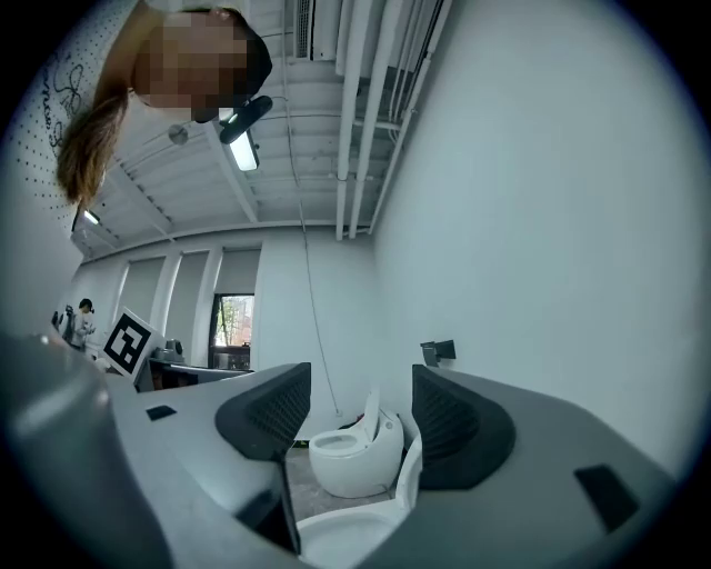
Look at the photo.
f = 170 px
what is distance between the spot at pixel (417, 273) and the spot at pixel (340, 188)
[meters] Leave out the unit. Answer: 1.08
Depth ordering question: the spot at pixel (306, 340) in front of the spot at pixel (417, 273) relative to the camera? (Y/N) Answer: N
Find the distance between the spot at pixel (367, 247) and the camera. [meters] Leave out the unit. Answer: 2.27
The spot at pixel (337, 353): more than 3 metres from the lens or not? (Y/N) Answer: N
